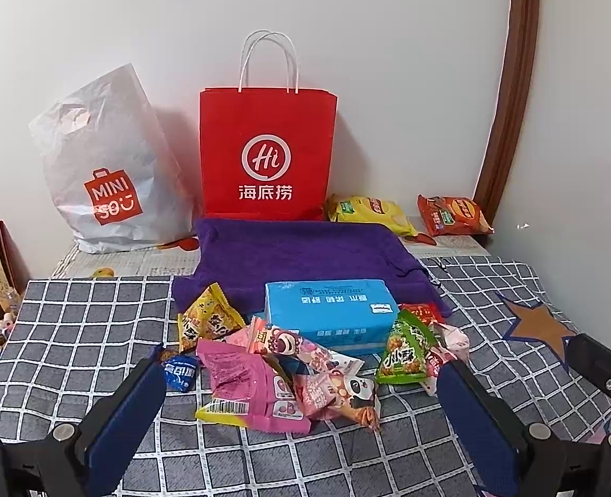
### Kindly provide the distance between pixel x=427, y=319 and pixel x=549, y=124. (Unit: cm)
Around 56.6 centimetres.

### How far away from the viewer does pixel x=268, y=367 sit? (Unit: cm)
Around 27.7 centimetres.

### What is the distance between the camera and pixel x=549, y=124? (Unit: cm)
Around 54.9 centimetres.

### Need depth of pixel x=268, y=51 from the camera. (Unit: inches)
Around 20.8 inches.

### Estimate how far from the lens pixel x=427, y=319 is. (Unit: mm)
Around 414 millimetres.

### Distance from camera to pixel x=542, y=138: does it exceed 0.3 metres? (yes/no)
Yes.

